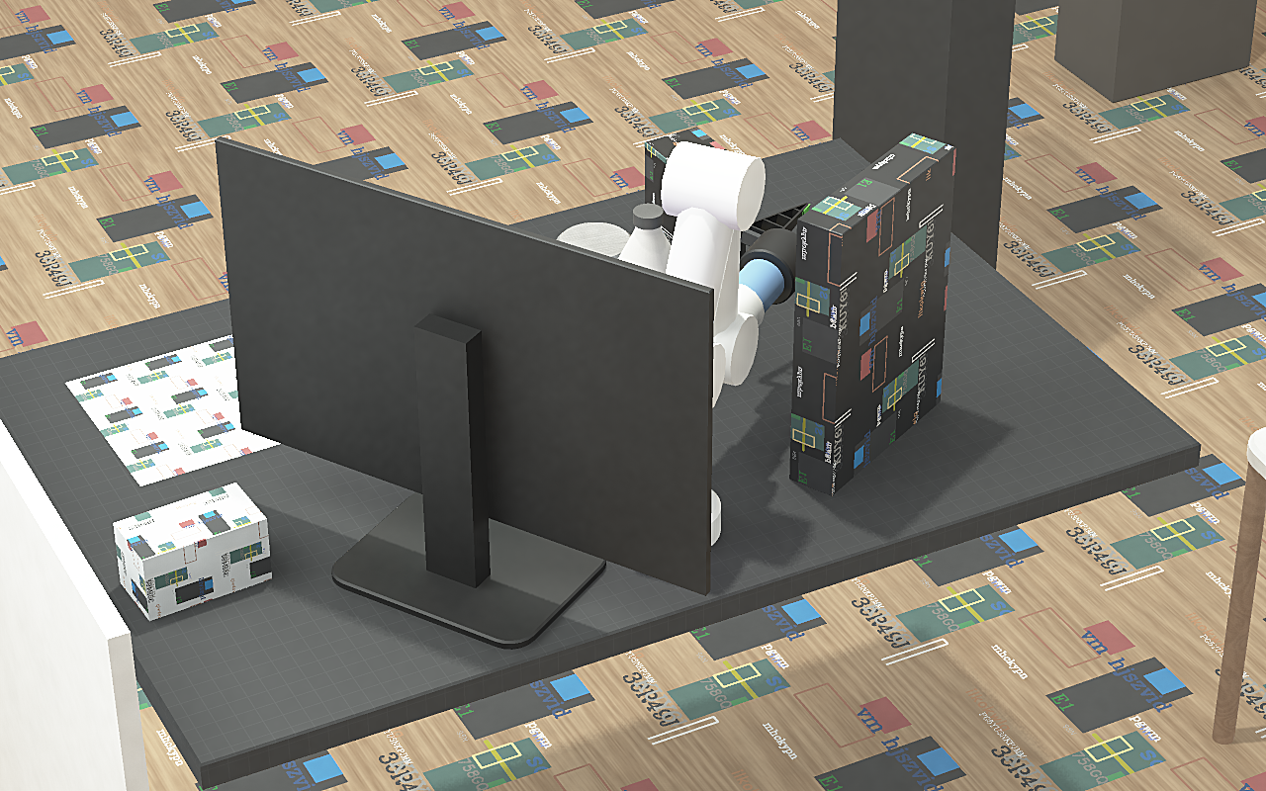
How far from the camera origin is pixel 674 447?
264.4cm

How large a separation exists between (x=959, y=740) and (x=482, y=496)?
128.0 centimetres

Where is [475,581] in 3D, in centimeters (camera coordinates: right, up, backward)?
(-14.6, -17.2, -282.3)

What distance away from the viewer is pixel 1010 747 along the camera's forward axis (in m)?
3.874

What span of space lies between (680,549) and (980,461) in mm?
439

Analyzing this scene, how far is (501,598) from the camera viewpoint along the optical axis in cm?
281.5

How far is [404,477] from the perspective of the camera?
284.4cm

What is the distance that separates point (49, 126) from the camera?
5.241m

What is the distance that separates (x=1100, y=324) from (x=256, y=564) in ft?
7.103

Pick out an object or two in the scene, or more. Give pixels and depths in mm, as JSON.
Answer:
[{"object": "box", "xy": [870, 311], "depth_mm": 2899}]

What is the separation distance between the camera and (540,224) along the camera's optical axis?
3.394 meters

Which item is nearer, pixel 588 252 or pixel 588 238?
pixel 588 252

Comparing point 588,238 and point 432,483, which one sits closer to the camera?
point 432,483

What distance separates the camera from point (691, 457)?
2.638m

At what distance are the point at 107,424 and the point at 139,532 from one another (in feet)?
0.976

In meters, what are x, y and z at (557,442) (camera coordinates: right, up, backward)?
(-0.067, -0.042, -2.716)

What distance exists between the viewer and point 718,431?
305.7 cm

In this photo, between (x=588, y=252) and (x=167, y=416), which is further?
(x=167, y=416)
